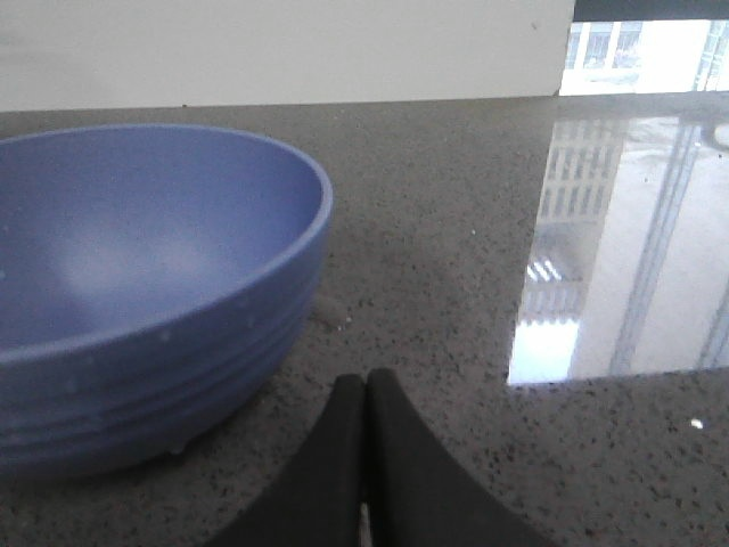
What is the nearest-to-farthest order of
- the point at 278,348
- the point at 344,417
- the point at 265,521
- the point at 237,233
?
the point at 265,521
the point at 344,417
the point at 278,348
the point at 237,233

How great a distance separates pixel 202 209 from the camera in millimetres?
235

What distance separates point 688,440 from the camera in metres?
0.182

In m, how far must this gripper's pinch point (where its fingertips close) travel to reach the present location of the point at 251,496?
0.067

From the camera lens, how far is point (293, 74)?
53.3 cm

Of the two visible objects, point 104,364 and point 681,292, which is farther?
point 681,292

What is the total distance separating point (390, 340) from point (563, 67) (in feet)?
1.480

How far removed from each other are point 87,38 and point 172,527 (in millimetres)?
475

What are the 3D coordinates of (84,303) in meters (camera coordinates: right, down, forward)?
(-0.114, 0.017, 0.225)

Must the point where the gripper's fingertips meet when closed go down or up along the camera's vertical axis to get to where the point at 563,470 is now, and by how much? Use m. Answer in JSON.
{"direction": "down", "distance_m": 0.032}

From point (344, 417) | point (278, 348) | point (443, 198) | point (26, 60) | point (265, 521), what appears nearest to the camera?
point (265, 521)

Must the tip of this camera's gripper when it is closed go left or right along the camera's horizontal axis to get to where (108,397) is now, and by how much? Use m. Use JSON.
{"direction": "left", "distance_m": 0.054}

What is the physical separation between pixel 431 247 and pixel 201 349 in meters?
0.185

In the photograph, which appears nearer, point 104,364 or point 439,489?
point 439,489

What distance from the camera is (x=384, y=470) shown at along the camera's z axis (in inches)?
3.12

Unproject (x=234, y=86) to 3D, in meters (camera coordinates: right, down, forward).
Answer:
(-0.127, -0.166, 0.530)

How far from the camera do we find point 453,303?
24.8 cm

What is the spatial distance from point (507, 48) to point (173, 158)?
16.50 inches

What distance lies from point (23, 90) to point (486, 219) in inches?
17.35

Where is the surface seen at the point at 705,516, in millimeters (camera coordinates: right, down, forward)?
(95, 72, 158)

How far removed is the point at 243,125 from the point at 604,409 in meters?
0.375

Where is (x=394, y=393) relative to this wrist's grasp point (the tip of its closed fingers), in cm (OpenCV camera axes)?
(0.4, -0.8, -1.6)

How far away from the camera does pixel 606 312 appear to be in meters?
0.244

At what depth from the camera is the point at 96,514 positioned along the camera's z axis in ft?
0.515

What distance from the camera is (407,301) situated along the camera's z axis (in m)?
0.249

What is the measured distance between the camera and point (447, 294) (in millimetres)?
254

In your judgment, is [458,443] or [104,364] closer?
[104,364]
